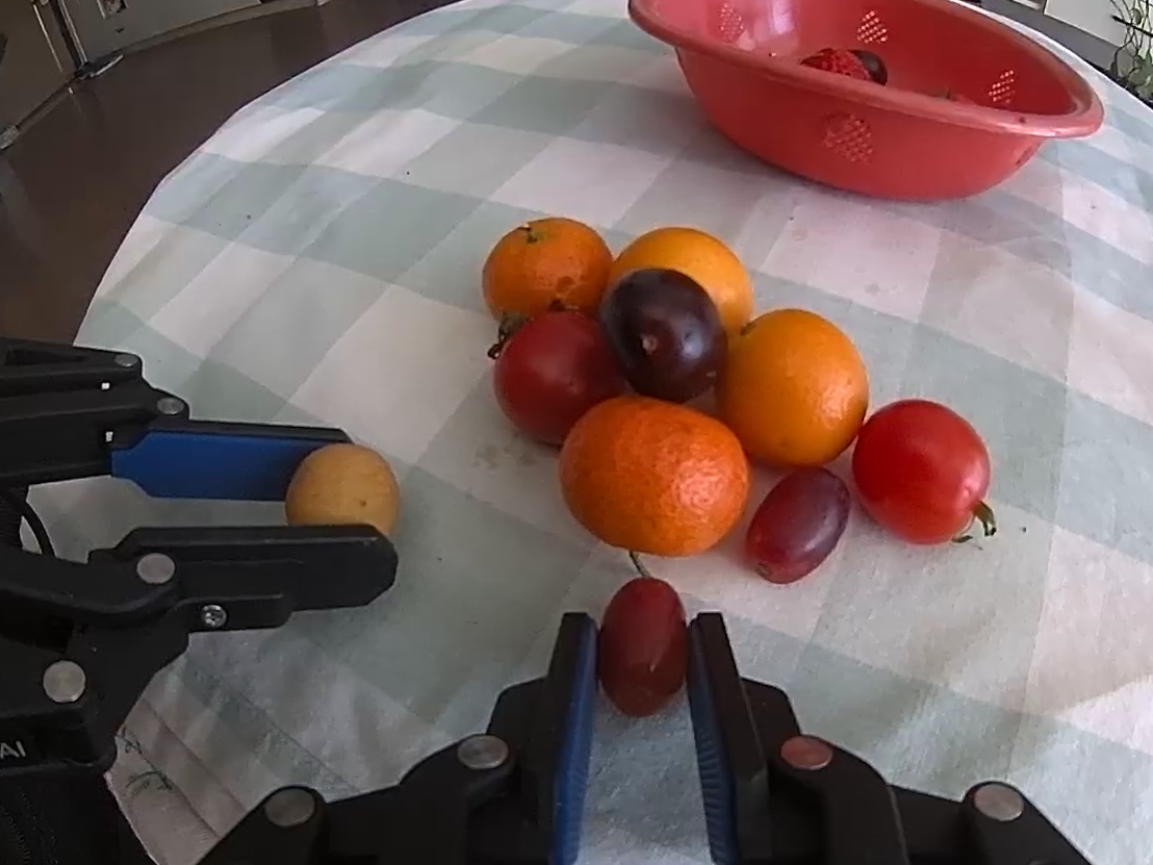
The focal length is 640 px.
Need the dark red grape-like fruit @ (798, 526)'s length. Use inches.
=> 1.1 inches
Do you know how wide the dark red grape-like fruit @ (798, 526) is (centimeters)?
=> 1.9 centimeters
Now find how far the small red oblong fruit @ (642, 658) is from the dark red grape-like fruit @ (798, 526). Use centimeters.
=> 4.3 centimeters
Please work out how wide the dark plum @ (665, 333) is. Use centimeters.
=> 2.2 centimeters
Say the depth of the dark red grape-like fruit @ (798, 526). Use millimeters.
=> 131 millimeters
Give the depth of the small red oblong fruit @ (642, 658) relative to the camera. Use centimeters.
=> 11.6 centimeters
